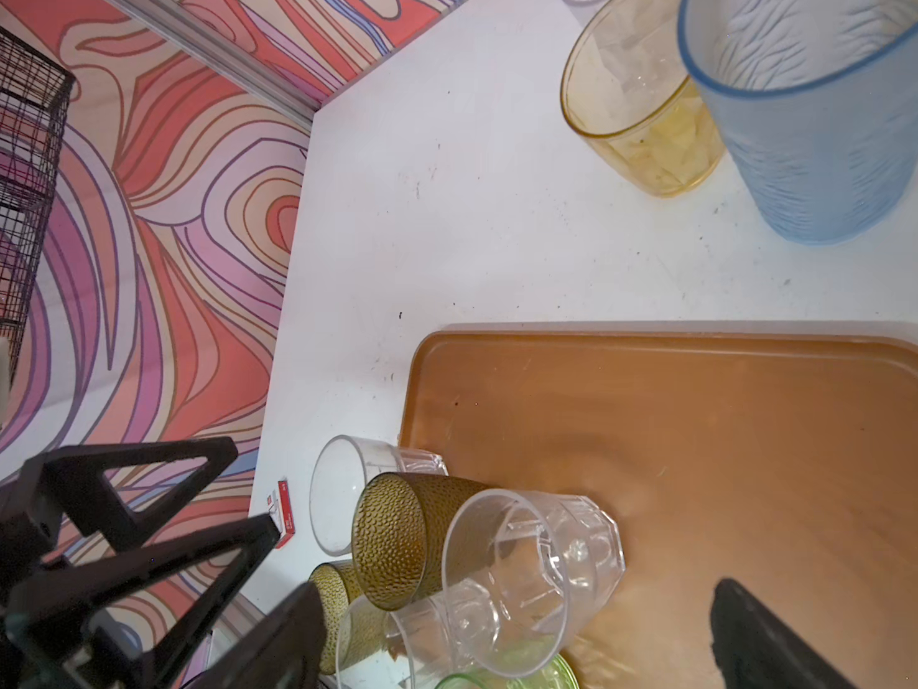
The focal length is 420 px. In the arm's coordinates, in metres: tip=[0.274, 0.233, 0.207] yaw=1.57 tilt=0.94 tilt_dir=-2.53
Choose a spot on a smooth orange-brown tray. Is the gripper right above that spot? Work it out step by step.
Smooth orange-brown tray: at (777, 461)
Going straight down, the gripper lands at: (711, 528)
Offset right in the picture ≈ 0.038 m
Offset up in the picture ≈ 0.034 m
Picture right, in the arm's axes = (cos(yaw), sin(yaw)) = (cos(1.57), sin(1.57)) = (0.001, 1.000)
Picture up, in the arm's axes = (-sin(yaw), cos(yaw)) = (-1.000, 0.001)
Move = offset right * picture right + offset up * picture up = 0.038 * (0.001, 1.000) + 0.034 * (-1.000, 0.001) = (-0.034, 0.038) m
Target = tip + move = (0.274, 0.233) + (-0.034, 0.038) = (0.240, 0.271) m
Length of the move = sqrt((-0.034)^2 + 0.038^2) = 0.051 m
Lined up (within 0.02 m)? 0.051 >= 0.02, so no
